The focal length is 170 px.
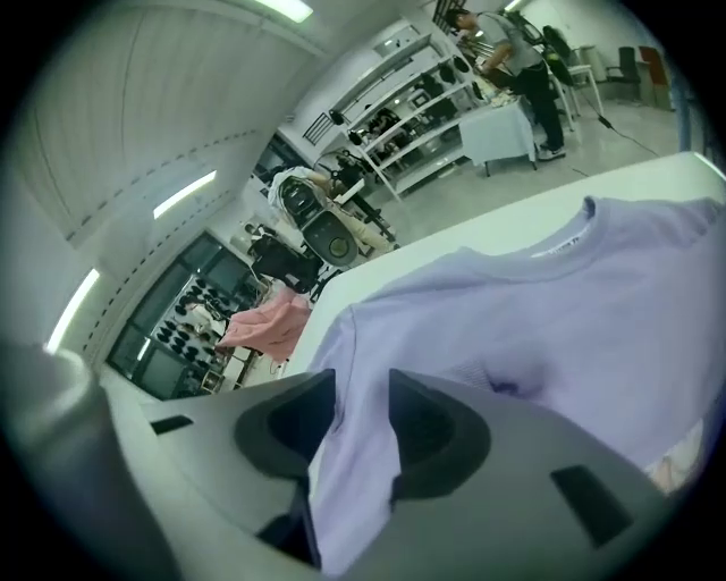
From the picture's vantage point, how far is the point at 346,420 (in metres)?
0.137

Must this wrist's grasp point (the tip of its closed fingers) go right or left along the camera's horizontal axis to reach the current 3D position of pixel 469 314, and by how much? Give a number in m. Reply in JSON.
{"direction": "right", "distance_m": 0.100}

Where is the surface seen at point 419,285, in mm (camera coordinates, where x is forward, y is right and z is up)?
(184, 64, 3)

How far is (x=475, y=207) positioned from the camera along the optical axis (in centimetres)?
138.5

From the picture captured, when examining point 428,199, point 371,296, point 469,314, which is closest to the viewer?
point 469,314

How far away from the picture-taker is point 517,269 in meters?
0.118

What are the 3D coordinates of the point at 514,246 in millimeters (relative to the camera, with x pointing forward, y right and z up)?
(136, 154, 41)

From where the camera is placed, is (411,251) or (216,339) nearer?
(411,251)

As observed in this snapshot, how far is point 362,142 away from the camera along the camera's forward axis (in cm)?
212.4

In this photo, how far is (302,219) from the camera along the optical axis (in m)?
1.281

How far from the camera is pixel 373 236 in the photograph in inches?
65.23

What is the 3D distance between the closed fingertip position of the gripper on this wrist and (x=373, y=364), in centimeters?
6.7

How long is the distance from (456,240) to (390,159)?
2875mm

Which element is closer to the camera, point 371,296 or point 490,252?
point 490,252

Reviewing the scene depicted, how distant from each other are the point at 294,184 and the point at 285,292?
42.22 inches

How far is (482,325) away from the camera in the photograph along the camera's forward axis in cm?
11.9

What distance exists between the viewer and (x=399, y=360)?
152mm

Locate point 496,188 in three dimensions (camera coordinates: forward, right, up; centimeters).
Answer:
(129.8, 134.5, 98.5)

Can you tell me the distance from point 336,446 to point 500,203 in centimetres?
187.5

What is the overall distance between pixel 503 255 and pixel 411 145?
2.893 m

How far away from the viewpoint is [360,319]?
0.217m

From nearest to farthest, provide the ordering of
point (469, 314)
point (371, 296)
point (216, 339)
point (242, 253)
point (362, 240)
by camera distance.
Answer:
point (469, 314), point (371, 296), point (362, 240), point (216, 339), point (242, 253)

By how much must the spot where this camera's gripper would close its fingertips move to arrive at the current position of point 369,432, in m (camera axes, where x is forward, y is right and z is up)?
(0.013, 0.014, -0.070)

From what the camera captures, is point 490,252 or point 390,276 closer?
point 490,252

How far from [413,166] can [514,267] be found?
3695mm

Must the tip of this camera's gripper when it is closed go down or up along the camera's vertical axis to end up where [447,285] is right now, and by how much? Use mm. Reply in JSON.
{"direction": "up", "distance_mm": 55}
